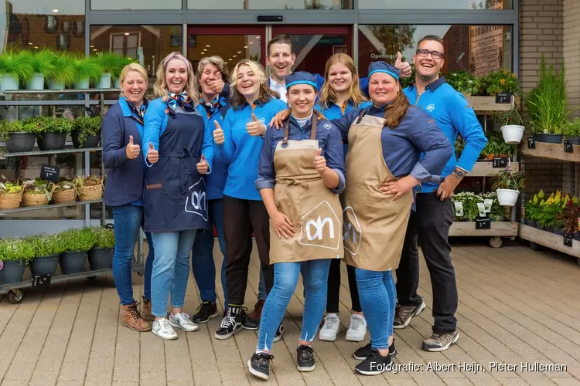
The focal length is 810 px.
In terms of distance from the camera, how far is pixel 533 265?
24.5 feet

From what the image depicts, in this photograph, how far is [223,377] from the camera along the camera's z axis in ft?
14.2

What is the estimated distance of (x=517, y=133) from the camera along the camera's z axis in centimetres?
821

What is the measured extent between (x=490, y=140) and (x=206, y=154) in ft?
14.3

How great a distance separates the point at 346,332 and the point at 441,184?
1.13 metres

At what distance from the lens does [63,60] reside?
6.46 meters

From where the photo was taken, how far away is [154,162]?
481 cm

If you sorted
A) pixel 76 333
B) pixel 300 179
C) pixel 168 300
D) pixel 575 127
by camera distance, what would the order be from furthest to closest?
pixel 575 127 → pixel 168 300 → pixel 76 333 → pixel 300 179

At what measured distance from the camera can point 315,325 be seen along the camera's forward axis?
4.48m

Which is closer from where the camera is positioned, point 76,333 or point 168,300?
point 76,333

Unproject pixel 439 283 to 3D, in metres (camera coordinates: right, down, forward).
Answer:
(0.90, 0.54, 4.83)

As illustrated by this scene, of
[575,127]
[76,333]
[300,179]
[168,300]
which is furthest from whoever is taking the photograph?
[575,127]

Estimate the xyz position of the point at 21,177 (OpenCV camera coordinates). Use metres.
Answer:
(-2.17, -0.12, 6.50)

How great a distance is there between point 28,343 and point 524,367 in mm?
2925

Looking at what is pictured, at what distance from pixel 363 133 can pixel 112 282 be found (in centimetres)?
307

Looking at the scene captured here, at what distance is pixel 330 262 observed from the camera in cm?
471

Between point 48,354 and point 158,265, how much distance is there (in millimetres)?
830

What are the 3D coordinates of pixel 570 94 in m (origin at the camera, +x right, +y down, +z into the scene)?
(2.93, -1.03, 8.42)

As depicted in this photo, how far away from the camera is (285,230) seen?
430 centimetres

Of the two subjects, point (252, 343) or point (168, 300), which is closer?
point (252, 343)

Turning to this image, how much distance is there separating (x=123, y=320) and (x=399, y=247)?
6.54ft

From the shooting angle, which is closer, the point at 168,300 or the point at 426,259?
the point at 426,259

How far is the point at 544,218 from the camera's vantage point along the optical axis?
26.2ft
